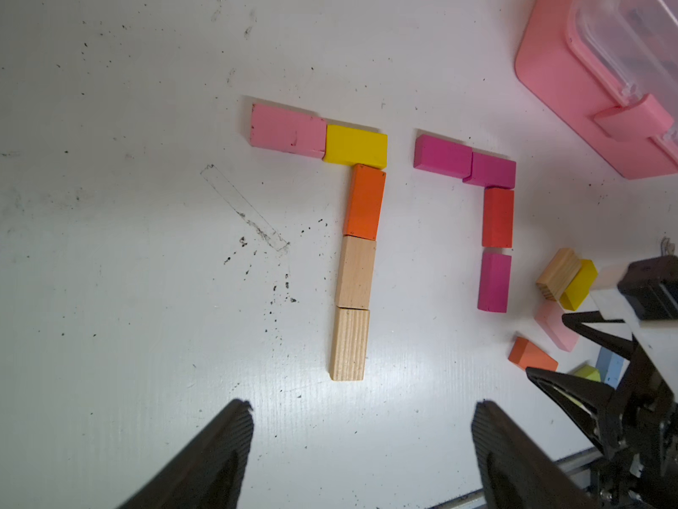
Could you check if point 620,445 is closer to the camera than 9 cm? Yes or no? No.
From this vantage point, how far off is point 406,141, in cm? 27.7 cm.
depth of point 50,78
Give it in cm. 21.0 cm.
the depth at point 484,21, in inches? 11.8 in.
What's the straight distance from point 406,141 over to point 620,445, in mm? 306 mm.
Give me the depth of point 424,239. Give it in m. 0.285 m.
